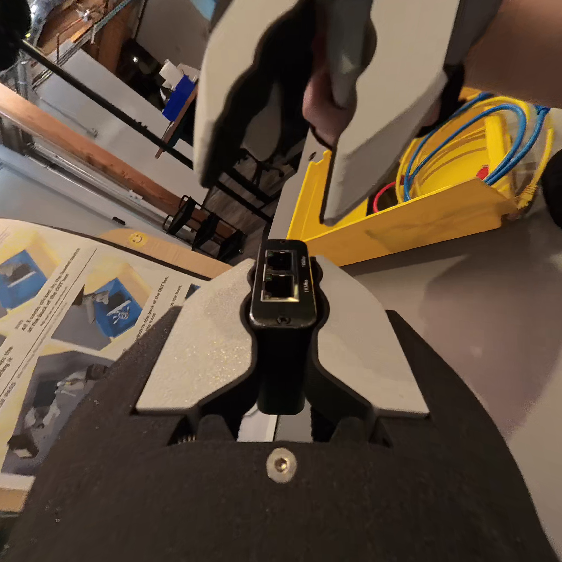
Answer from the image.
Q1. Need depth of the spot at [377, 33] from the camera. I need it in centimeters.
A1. 8.5

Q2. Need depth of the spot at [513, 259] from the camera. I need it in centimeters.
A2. 28.1

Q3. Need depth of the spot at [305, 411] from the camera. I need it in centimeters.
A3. 39.5

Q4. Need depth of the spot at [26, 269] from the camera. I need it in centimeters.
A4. 35.4

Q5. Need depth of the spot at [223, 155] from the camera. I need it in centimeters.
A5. 10.1

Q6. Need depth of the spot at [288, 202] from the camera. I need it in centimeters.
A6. 77.6

